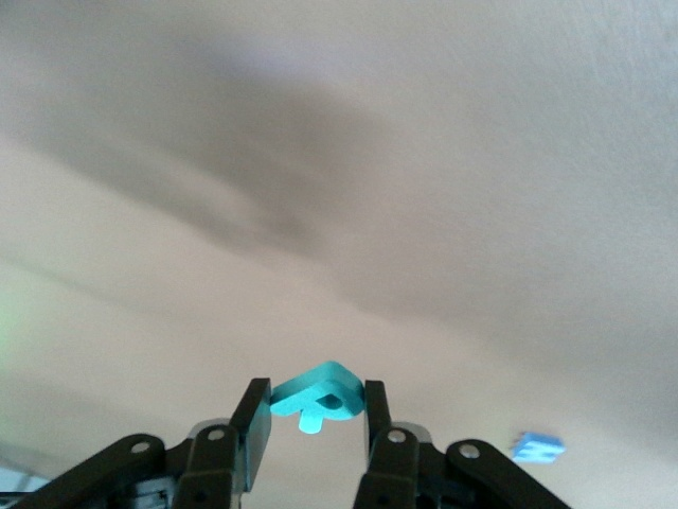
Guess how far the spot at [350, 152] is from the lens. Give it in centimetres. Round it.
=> 17 cm
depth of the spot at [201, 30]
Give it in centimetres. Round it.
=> 14 cm
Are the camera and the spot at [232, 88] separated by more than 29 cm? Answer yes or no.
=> no
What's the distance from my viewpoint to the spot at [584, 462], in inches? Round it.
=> 14 in
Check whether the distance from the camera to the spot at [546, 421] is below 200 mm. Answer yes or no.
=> no
